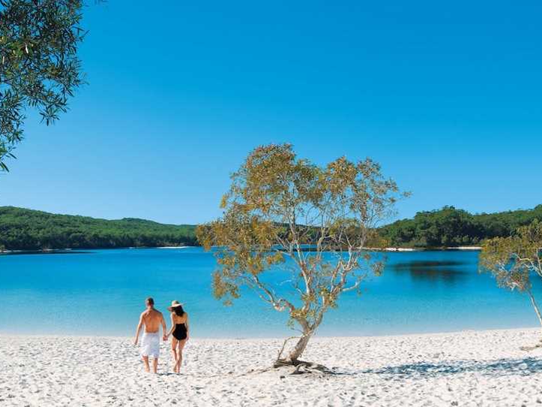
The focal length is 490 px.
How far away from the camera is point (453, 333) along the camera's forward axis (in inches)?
852

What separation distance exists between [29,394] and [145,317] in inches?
112

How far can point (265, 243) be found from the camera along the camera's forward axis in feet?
38.0

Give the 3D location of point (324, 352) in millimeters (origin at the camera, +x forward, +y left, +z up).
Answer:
(16626, -1838, -5070)

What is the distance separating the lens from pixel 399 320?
85.8 ft

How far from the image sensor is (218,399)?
946 centimetres

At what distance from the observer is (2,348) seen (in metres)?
16.6

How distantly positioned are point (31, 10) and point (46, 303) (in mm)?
32594

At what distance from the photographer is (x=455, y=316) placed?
1071 inches

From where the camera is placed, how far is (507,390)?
9746 millimetres

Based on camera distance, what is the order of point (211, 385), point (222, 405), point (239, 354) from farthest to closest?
point (239, 354) → point (211, 385) → point (222, 405)

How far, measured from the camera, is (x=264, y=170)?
11516 mm

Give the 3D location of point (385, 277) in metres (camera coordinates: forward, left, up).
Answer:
(55.67, -13.08, -8.42)

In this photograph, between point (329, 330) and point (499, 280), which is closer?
point (499, 280)

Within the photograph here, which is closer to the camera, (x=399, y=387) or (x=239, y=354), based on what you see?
(x=399, y=387)

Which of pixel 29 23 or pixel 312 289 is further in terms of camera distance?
pixel 312 289

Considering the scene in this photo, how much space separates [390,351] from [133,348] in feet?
29.0

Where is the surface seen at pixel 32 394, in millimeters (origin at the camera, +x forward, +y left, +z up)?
(9840, 4807, -3848)

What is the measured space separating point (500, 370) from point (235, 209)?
24.5ft

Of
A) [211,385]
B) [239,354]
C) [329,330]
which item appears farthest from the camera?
[329,330]

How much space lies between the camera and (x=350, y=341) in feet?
64.5

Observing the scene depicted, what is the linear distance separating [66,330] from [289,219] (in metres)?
16.5

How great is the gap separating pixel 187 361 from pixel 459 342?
10.5m
